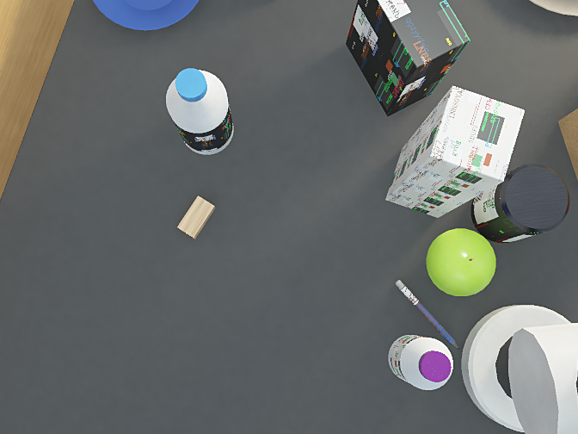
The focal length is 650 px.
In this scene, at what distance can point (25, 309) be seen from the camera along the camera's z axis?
751 millimetres

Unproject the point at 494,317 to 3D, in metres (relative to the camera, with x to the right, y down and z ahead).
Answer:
(0.233, 0.114, 0.731)

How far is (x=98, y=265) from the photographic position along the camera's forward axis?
0.76 metres

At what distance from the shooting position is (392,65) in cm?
69.1

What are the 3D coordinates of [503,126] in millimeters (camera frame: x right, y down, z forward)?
(187, -79, 563)

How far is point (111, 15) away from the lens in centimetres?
78.8

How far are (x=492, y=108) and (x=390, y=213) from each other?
0.781 feet

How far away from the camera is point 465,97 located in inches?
22.26

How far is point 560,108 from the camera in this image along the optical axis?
2.631 feet

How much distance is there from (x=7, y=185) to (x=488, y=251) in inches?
22.24

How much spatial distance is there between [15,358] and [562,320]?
626 millimetres

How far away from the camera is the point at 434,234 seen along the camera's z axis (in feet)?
2.54

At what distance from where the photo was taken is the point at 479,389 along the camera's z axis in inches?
28.21

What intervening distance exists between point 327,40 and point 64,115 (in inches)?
13.22

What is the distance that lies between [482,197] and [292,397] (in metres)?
0.32

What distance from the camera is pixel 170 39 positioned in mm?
802

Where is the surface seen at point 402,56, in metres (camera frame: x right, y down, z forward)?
(0.115, -0.163, 0.654)

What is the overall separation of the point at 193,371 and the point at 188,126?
0.929 feet
